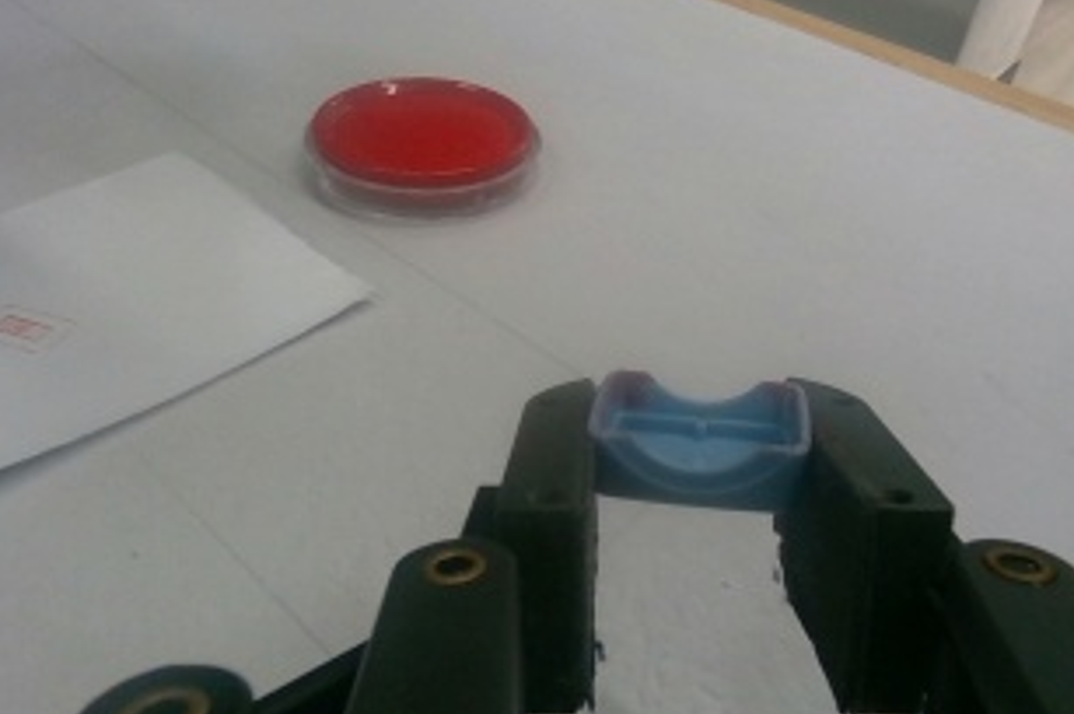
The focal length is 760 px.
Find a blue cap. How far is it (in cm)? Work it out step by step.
Position in the image: (697, 442)
Edge pixels: (591, 435), (808, 449)
Span in the image = √((808 - 591)² + (449 - 435)²) = 217 px
Real span ≈ 2.2 cm
Depth = focal length · real span / span in the image = 760 · 2.2 / 217 = 7.7 cm
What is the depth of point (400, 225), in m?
0.245
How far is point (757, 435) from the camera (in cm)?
8.2
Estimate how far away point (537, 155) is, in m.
0.267
